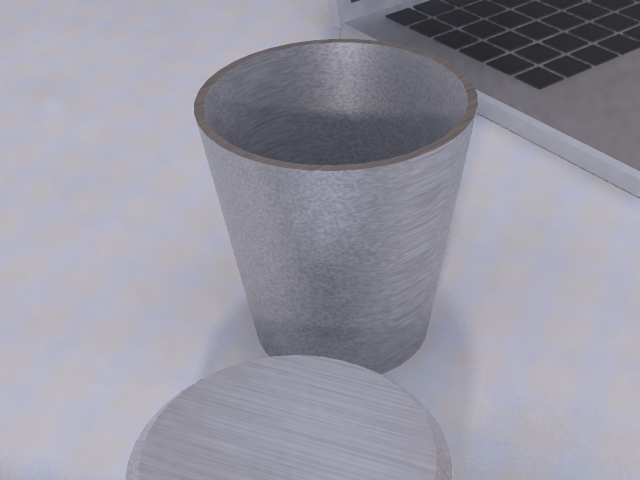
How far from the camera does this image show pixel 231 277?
0.40m

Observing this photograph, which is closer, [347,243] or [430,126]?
[347,243]

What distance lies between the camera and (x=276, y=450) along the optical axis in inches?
10.85

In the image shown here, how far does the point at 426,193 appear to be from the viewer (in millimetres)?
304

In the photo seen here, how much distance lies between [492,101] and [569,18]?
99 mm

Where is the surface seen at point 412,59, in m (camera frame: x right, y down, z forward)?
(0.030, -0.059, 0.348)

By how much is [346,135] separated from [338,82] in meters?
0.02

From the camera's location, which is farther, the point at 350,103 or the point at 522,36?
the point at 522,36

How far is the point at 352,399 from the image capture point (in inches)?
11.43

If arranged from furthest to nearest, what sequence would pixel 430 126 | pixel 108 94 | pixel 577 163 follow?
pixel 108 94 → pixel 577 163 → pixel 430 126

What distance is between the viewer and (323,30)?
1.899 feet

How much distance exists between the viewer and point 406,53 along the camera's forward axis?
0.35 m

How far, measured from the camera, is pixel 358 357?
1.117 ft

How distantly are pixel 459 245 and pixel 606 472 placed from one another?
0.12 metres

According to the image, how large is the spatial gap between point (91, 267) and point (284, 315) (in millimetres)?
105

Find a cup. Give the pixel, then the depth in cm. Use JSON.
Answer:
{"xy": [338, 224], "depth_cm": 30.0}

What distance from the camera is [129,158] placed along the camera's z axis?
472 millimetres

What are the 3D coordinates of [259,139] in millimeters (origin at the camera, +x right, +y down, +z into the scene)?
(-20, -34, 358)
